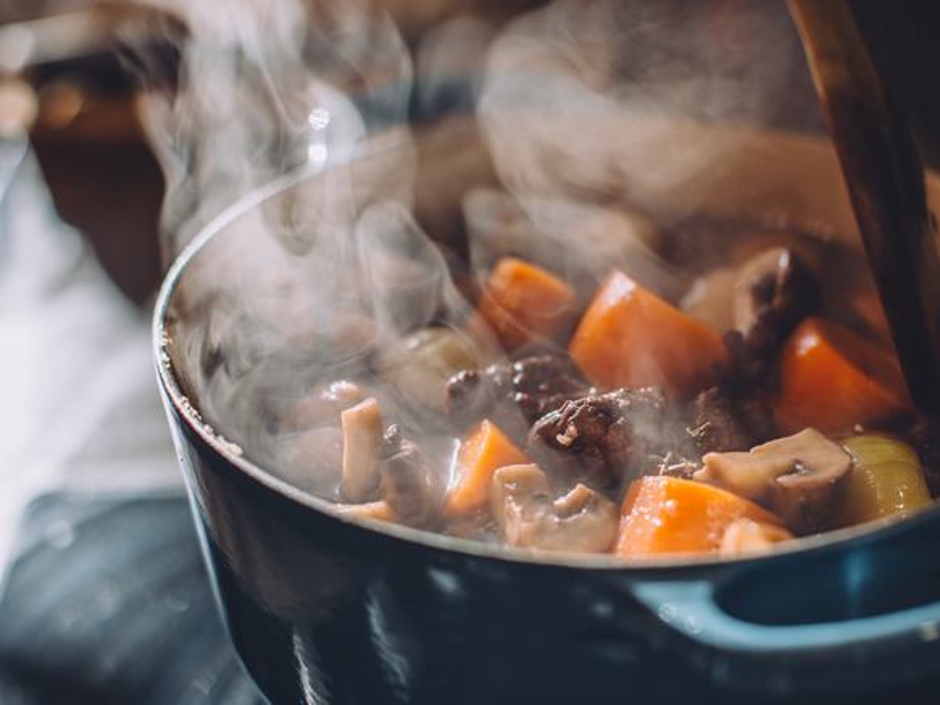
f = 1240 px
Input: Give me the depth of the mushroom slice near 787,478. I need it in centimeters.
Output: approximately 34.1 centimeters
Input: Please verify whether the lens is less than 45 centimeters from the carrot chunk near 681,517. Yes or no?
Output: yes
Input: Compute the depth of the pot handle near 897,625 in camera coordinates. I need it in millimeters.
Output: approximately 245 millimeters
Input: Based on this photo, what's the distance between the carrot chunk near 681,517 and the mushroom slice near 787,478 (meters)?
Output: approximately 0.032 meters
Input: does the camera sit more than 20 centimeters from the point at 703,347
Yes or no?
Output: yes
